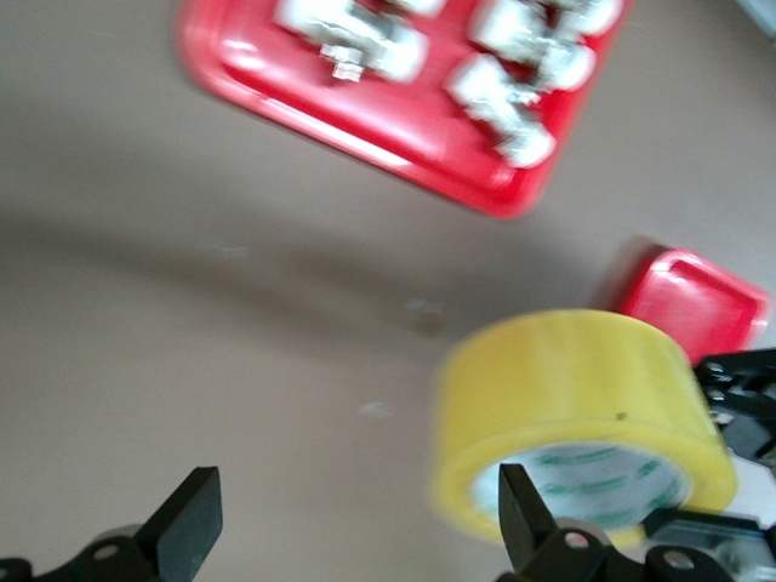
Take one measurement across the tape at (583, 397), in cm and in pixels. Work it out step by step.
Physical size ≈ 15.9 cm
Edges: (437, 422), (718, 432)
Apparent size = sqrt((718 - 437)^2 + (432 - 422)^2) = 281 px
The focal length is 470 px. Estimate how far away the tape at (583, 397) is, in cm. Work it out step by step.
Depth = focal length * physical size / apparent size = 470 * 15.9 / 281 = 26.6 cm
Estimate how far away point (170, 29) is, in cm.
34.2
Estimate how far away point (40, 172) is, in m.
0.347
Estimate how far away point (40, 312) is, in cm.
38.0
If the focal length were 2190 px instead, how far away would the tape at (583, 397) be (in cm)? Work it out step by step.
Depth = focal length * physical size / apparent size = 2190 * 15.9 / 281 = 123.9 cm
